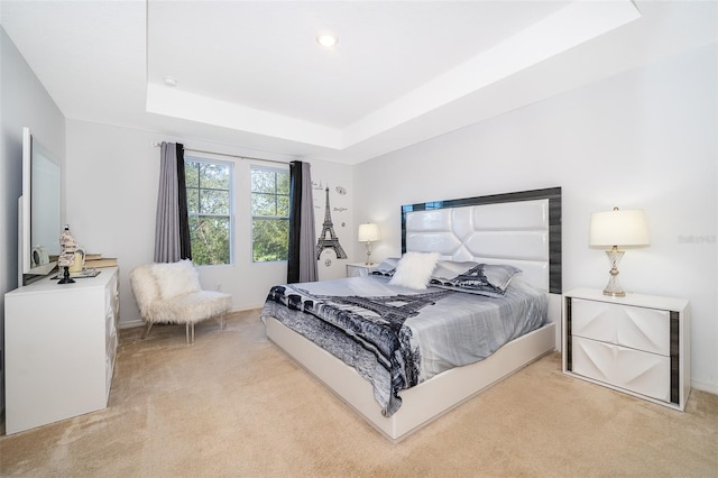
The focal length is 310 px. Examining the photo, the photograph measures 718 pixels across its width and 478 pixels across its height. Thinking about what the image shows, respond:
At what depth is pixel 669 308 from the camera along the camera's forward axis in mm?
2043

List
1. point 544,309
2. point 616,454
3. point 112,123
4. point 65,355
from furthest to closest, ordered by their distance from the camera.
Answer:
point 112,123 → point 544,309 → point 65,355 → point 616,454

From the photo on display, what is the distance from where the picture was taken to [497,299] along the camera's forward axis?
8.76 feet

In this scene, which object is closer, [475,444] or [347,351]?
[475,444]

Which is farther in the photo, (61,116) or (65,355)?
(61,116)

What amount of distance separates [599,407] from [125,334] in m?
4.60

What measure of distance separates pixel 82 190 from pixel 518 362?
4.98 m

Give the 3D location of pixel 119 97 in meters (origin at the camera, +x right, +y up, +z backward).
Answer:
(-2.36, 1.40, -3.02)

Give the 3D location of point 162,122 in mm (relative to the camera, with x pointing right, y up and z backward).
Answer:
(-2332, 1375, -3633)

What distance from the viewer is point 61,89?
2836 mm

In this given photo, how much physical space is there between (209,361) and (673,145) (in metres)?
4.29

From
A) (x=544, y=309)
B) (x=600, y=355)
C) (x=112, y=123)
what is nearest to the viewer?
(x=600, y=355)

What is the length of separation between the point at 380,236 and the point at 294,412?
11.3ft

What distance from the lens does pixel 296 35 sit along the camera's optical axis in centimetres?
248

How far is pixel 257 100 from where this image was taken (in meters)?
3.71

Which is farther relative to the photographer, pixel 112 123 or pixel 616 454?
pixel 112 123

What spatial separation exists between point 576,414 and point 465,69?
291cm

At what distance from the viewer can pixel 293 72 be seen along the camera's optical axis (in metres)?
3.04

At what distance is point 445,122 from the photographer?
143 inches

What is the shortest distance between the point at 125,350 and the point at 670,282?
490 centimetres

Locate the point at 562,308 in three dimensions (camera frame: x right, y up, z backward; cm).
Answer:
(168, -57, -253)

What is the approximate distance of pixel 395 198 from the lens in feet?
16.0

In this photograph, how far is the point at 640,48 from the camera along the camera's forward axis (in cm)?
227
